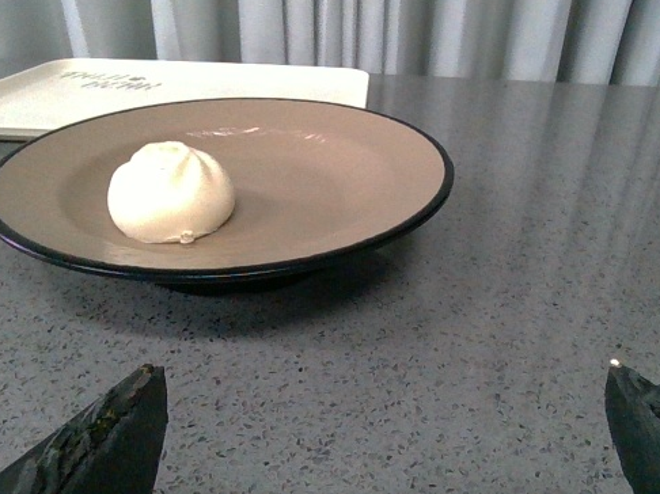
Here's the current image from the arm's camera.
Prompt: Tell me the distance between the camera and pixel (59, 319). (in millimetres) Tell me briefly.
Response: About 233 mm.

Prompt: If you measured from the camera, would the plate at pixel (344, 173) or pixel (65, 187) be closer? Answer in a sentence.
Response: Pixel (65, 187) is closest.

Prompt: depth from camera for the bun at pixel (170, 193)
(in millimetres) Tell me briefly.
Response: Close to 231 mm.

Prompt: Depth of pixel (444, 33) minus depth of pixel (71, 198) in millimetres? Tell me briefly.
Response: Approximately 421 mm.

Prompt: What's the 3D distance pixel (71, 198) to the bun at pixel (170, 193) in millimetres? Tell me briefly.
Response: Estimated: 60 mm.

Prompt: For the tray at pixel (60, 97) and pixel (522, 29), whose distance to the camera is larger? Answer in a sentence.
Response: Pixel (522, 29) lies farther out.

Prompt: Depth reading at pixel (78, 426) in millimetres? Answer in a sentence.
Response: I'd say 78 mm.

